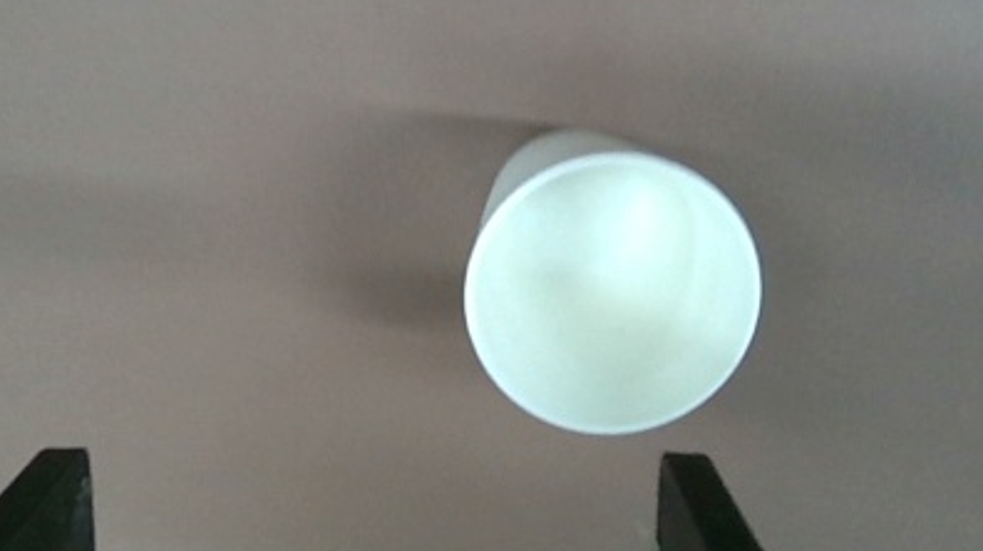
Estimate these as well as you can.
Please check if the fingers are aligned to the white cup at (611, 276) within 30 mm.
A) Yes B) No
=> B) No
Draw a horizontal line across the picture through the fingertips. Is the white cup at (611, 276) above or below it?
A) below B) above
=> B) above
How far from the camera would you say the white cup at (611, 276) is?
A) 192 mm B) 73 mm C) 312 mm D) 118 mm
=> C) 312 mm
